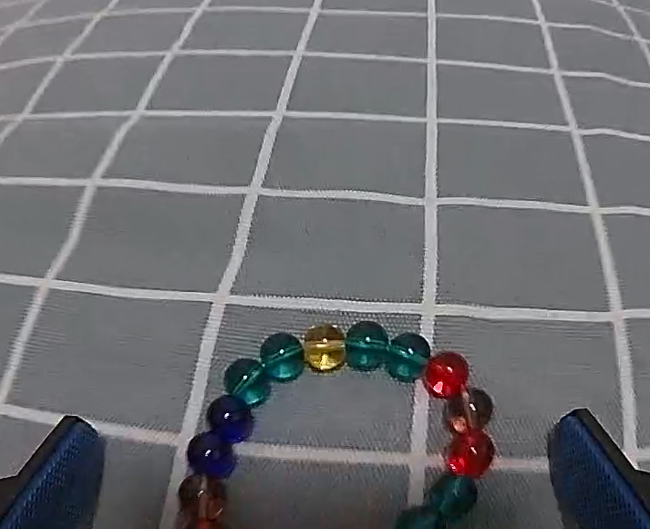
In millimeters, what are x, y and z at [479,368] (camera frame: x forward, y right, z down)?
(122, 35, 23)

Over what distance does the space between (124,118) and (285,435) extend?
4.93 inches

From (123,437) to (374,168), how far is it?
101mm

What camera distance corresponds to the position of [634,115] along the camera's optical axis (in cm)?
18.0

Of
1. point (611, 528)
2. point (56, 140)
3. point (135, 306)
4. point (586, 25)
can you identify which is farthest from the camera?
point (586, 25)

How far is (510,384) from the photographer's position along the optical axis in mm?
120

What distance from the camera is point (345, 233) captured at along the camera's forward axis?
0.148 metres

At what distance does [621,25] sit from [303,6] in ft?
0.495

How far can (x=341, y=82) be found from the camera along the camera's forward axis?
190 mm

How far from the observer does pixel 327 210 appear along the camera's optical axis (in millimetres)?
153

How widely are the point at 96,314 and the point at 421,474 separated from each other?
8.7 cm

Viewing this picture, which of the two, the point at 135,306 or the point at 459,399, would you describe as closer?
the point at 459,399

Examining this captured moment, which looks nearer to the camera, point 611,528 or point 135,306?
point 611,528

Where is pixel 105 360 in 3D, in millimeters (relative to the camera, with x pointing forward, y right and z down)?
(125, -52, 23)

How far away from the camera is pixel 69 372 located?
0.123 m

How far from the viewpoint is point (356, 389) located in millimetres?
121

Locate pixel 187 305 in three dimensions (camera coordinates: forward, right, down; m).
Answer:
(0.135, -0.034, 0.010)

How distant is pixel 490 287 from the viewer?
0.136 m

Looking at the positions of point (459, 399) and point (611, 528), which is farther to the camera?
point (459, 399)

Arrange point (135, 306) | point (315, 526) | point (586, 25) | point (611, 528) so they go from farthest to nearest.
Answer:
point (586, 25), point (135, 306), point (315, 526), point (611, 528)

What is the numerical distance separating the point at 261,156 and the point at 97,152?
56mm

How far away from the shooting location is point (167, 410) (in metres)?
0.118

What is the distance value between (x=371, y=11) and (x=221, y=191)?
11.9 cm
